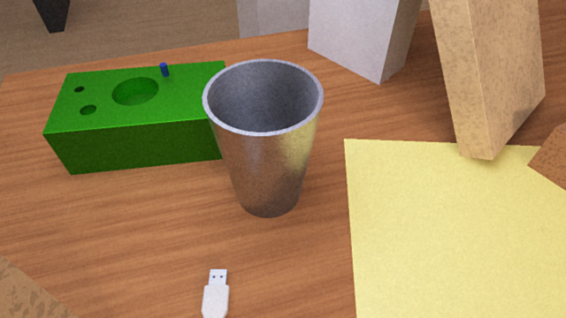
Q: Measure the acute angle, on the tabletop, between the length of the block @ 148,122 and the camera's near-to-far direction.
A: 82 deg
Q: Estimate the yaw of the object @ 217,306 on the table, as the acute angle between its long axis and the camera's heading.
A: 0 deg
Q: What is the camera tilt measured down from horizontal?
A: 49 deg
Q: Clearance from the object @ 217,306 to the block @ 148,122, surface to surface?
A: 4.3 inches
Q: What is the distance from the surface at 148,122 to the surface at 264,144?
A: 5.0 inches
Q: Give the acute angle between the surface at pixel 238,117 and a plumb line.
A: 7 deg
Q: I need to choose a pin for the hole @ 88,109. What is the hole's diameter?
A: 0.5 inches
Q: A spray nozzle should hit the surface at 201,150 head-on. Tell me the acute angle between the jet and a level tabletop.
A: 0 deg
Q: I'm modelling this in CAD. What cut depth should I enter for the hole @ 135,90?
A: 0.8 inches
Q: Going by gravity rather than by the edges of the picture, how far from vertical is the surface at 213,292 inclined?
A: 90 deg
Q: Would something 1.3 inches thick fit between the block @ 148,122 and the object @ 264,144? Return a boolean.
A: False
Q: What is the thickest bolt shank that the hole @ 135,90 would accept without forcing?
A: 1.6 inches
